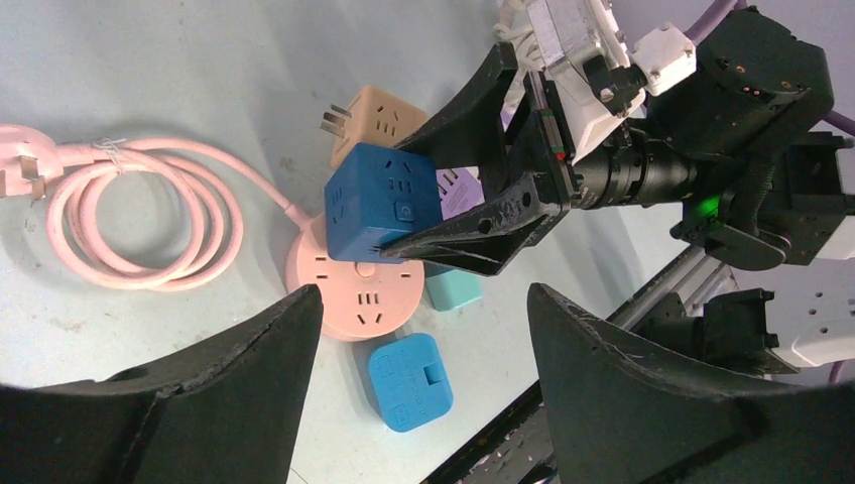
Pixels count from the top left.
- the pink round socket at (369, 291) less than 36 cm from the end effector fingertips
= Yep.
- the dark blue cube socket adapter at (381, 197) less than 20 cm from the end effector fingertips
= Yep.
